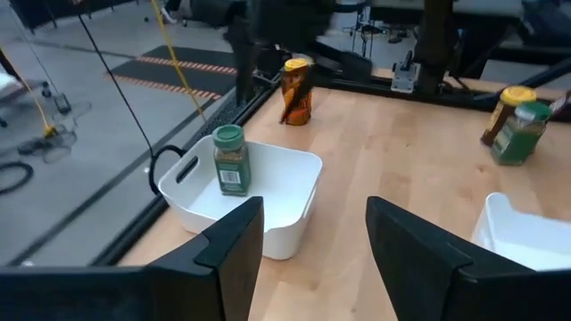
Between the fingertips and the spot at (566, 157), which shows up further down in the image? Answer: the fingertips
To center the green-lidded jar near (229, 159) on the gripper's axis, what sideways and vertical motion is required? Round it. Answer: 9 centimetres to the left, then 8 centimetres down
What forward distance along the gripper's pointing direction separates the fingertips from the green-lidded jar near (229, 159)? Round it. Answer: 30 centimetres
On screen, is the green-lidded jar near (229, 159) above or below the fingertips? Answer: above
